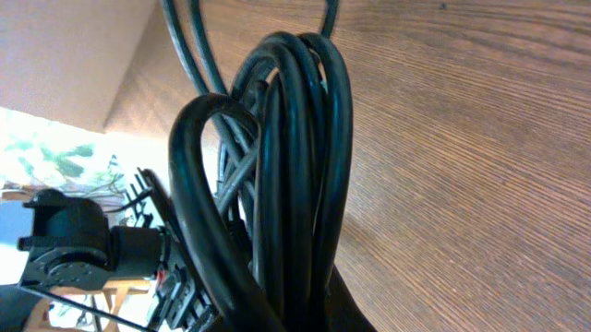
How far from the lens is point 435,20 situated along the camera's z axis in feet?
0.82

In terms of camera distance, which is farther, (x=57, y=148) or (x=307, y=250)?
(x=57, y=148)

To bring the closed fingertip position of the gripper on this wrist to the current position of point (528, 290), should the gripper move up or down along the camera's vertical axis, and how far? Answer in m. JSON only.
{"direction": "down", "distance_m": 0.038}

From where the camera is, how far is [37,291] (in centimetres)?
28.3

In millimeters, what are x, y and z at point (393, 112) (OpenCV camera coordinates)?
(86, -44, 255)

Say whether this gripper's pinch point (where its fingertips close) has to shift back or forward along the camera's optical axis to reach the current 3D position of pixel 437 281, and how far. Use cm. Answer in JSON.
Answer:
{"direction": "forward", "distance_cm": 11.1}

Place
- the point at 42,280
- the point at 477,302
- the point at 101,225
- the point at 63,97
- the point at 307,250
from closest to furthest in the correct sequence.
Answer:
1. the point at 307,250
2. the point at 477,302
3. the point at 42,280
4. the point at 101,225
5. the point at 63,97

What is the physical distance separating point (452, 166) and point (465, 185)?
0.65 inches

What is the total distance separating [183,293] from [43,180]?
246.9 centimetres

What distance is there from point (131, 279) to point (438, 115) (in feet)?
1.21

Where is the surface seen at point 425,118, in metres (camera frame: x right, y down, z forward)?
(0.105, -0.037, 0.236)

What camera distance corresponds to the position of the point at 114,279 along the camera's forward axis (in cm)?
33.3

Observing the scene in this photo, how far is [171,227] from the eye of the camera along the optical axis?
40.3cm

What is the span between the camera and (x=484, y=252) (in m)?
0.19

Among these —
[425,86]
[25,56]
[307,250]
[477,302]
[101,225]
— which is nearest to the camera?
[307,250]

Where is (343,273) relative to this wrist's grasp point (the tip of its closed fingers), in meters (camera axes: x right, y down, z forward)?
(0.043, 0.057, 0.158)

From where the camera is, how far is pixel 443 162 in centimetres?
22.0

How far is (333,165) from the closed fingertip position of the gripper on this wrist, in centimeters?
3.9

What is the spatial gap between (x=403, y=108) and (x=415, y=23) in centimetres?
7.8

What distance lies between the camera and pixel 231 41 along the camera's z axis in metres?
0.46

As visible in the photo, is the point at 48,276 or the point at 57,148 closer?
the point at 48,276

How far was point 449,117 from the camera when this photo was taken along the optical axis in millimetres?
224

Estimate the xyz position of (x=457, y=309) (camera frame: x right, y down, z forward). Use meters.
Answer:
(0.107, 0.095, 0.194)

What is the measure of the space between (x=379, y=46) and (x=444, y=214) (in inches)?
6.41

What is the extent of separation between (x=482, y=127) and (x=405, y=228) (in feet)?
0.29

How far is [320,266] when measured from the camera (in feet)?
0.25
